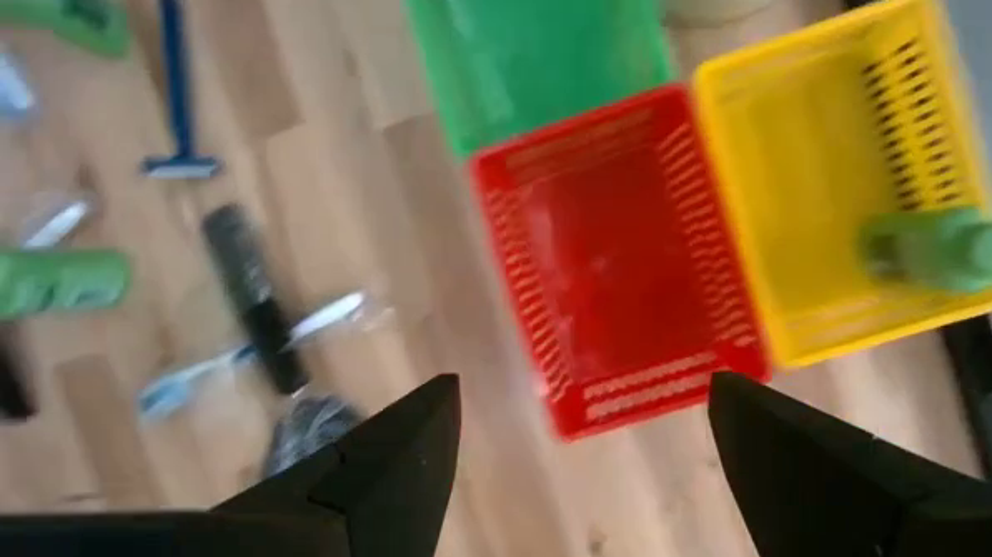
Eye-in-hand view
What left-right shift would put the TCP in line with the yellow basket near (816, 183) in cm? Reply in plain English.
14.5 centimeters to the right or so.

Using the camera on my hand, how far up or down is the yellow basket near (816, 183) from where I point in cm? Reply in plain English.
Shift 0.9 centimeters up to line up.

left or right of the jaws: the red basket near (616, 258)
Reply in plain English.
It's right for the red basket near (616, 258).

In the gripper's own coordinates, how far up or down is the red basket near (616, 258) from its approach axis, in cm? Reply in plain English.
It's 3.5 centimeters down.

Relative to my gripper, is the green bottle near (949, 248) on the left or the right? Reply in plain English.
Right, no doubt.

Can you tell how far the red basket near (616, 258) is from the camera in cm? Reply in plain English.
Looks like 32.0 centimeters.

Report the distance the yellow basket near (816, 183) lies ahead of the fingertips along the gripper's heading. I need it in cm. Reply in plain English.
Roughly 21.5 centimeters.

